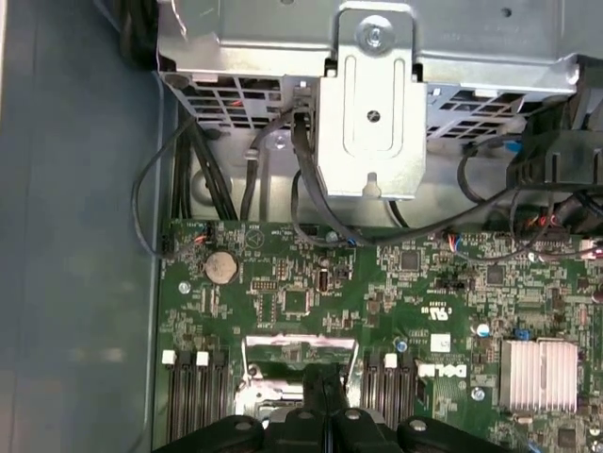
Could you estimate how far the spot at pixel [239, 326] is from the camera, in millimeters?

The depth is 244 mm.

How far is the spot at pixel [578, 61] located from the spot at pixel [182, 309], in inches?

The distance is about 9.9 in.

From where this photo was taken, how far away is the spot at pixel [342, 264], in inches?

Its depth is about 9.7 in.

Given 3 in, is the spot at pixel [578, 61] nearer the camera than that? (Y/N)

N

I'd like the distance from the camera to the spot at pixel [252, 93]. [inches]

About 7.6 in from the camera.

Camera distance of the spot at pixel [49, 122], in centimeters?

13.2 cm, roughly.

